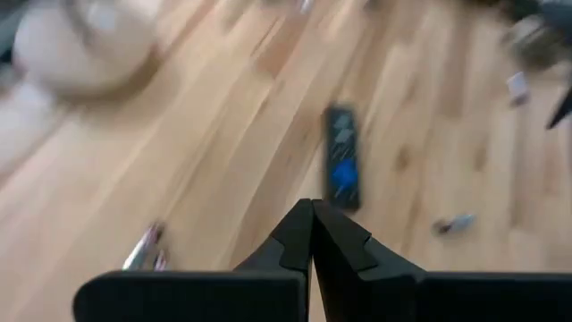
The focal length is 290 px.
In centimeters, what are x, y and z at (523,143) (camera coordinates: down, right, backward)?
(-3.0, 35.3, -42.9)

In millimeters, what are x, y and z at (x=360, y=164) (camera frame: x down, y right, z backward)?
(1, 92, -366)

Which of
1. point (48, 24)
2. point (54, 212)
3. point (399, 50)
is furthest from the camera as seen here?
point (399, 50)

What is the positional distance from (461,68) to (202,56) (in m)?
0.41

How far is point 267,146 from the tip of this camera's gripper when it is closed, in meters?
0.25

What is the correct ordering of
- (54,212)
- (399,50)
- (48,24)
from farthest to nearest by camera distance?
(399,50), (48,24), (54,212)

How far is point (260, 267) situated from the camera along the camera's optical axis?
0.192 ft

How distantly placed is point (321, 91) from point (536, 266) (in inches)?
13.75

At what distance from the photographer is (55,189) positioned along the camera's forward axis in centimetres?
29.3

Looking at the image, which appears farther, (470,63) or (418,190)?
(470,63)

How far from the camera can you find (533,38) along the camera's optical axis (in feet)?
1.62

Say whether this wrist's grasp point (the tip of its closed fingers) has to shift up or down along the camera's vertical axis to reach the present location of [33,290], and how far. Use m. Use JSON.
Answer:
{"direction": "down", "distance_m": 0.095}

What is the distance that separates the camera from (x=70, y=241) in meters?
0.28

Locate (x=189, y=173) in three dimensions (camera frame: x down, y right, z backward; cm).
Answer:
(1.2, -10.9, -32.3)

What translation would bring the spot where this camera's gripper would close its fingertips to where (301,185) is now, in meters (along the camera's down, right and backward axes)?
(0.007, 0.006, -0.232)

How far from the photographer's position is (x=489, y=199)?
0.38m

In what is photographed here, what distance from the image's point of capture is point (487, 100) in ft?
1.48

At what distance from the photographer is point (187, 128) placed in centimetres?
34.4

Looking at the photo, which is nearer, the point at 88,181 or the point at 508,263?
the point at 88,181

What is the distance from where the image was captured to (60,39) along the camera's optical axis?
0.32 meters

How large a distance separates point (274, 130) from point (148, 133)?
5.81 inches

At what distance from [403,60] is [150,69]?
14.41 inches

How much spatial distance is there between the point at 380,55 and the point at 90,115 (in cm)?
40.4

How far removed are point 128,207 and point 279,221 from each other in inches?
6.25

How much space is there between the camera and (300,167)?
0.35 m

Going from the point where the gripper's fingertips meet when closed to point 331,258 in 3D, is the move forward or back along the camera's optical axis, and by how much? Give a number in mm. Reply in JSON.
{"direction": "back", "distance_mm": 32}
